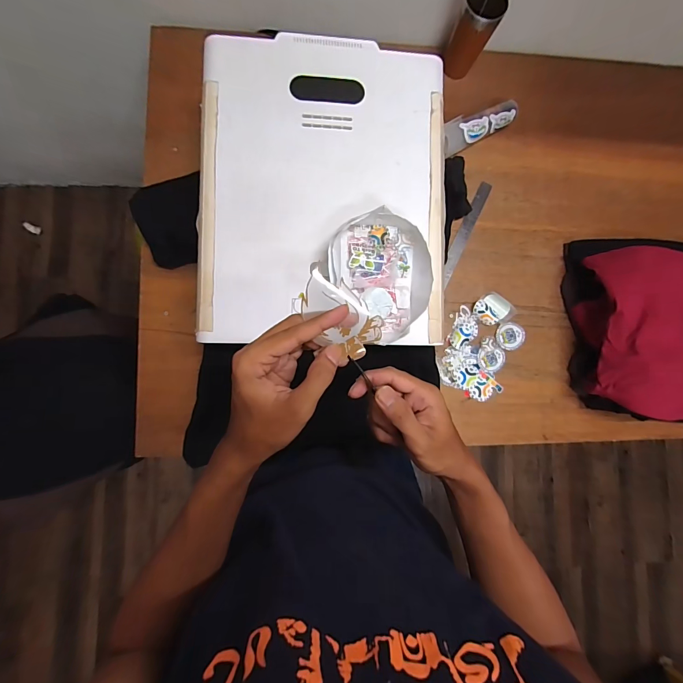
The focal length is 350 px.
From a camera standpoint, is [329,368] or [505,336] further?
[505,336]

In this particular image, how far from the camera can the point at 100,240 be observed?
1.499 meters

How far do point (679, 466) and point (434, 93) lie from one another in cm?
199.7

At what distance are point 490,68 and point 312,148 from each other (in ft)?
1.679

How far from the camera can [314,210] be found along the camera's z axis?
1.894 feet

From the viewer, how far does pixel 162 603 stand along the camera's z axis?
301mm

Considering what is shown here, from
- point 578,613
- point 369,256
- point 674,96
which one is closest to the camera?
point 369,256

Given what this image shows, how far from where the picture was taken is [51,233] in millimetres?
1460

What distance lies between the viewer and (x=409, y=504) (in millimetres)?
467

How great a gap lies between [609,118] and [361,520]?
3.372ft

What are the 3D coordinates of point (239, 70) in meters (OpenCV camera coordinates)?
(-0.166, -0.441, 0.566)

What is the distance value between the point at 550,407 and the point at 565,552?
4.018 ft

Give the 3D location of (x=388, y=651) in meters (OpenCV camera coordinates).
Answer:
(0.032, 0.216, 0.242)

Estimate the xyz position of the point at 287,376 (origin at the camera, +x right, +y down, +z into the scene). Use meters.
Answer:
(-0.050, 0.033, 0.324)

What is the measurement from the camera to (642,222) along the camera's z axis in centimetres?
79.2

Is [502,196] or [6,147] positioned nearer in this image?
[502,196]

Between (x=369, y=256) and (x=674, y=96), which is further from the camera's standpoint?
(x=674, y=96)

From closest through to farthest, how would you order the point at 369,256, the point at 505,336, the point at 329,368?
the point at 329,368, the point at 369,256, the point at 505,336

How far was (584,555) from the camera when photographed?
1.563m

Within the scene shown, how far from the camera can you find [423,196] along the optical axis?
0.582m

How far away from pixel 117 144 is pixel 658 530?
2984 millimetres

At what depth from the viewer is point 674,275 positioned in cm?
69.6

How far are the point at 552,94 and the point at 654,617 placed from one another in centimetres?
218.4
